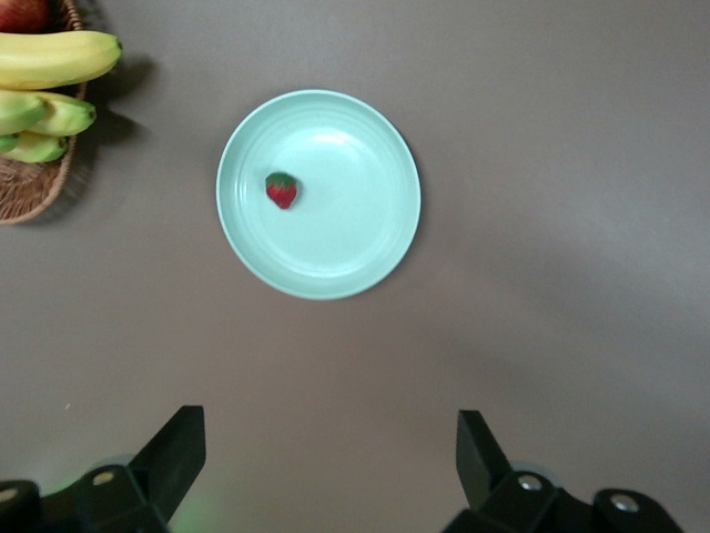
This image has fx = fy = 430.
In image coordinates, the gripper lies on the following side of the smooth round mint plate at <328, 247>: right.
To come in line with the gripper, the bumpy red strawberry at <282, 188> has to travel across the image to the right.
